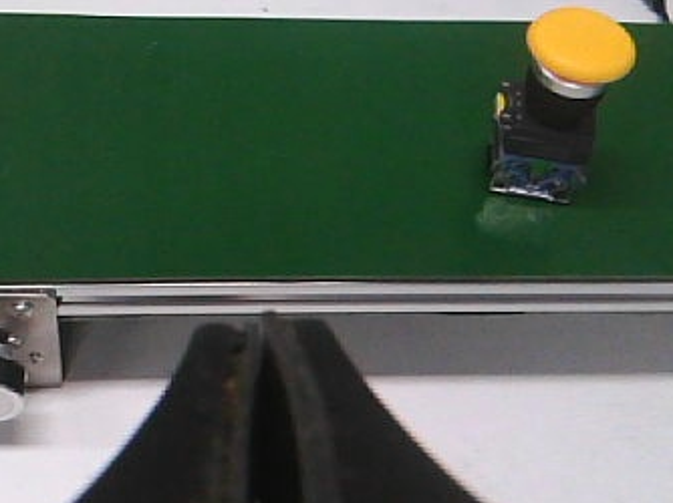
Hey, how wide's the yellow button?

39 millimetres

